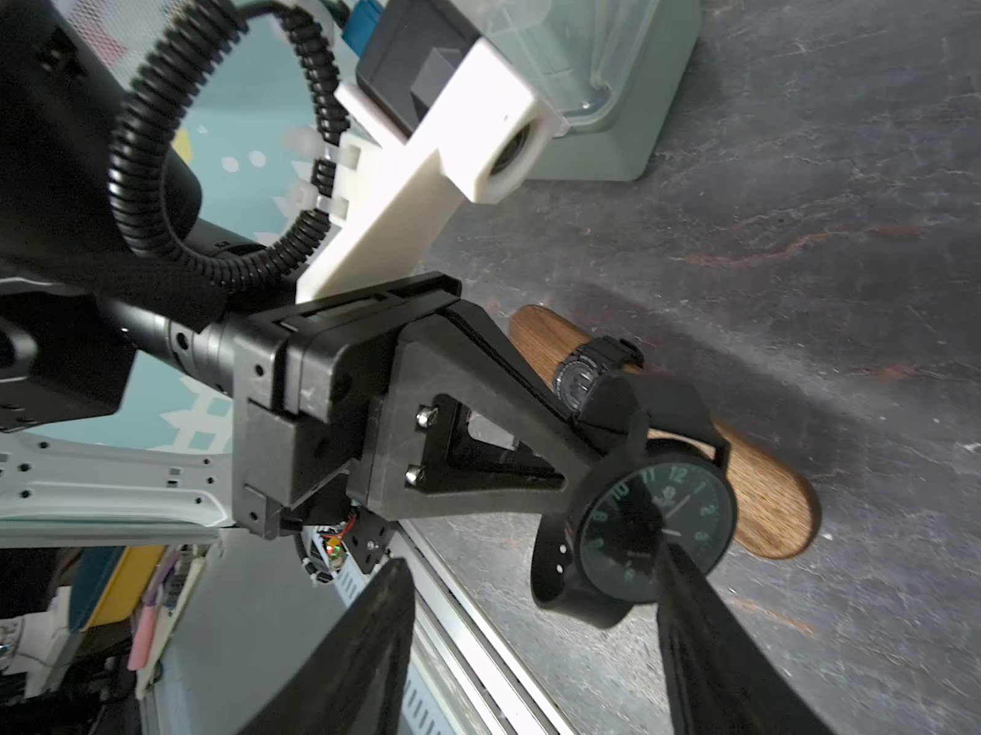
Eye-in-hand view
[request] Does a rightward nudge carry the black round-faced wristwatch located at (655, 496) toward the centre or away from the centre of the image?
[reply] away from the centre
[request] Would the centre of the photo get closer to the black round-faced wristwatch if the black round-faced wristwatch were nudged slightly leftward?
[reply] yes
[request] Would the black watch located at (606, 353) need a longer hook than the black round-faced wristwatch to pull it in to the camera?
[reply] yes
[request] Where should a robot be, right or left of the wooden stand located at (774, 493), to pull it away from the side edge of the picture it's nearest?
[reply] left
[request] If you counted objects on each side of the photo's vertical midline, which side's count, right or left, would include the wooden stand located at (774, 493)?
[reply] right
